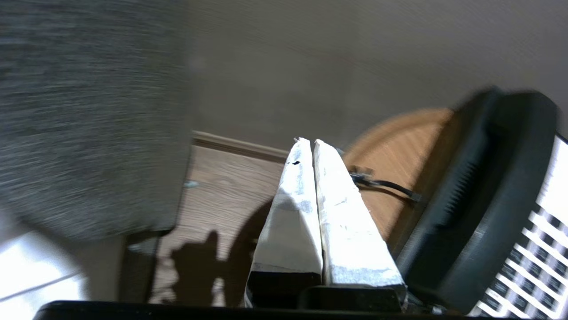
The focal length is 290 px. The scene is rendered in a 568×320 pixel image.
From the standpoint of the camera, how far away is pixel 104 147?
231 mm

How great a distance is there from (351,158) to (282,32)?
187mm

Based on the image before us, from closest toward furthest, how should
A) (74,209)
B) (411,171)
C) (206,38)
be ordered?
(74,209) → (411,171) → (206,38)

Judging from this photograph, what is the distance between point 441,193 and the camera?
0.785ft

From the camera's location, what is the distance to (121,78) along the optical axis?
0.237 metres

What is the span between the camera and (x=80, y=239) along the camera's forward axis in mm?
236

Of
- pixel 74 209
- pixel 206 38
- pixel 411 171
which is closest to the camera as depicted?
pixel 74 209

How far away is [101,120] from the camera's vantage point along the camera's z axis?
21.9 cm

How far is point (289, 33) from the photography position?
360 mm

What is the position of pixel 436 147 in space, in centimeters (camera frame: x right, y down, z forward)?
(14.6, -1.5, 28.1)

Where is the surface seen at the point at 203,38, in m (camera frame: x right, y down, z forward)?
(-0.109, -0.164, 0.380)

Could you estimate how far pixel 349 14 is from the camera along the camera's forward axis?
12.87 inches

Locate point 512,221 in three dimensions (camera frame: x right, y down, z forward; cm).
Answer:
(17.4, 4.5, 22.2)

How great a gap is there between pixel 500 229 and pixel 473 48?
251 millimetres

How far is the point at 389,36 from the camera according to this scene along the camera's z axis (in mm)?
354

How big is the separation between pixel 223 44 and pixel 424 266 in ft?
1.142

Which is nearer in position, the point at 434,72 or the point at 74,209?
the point at 74,209

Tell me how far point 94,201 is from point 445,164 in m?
0.298

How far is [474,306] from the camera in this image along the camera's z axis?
0.698 feet

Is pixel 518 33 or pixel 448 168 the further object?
pixel 518 33

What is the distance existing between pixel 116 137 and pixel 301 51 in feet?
0.837

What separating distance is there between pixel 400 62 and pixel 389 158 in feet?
0.595

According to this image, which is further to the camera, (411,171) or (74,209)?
(411,171)
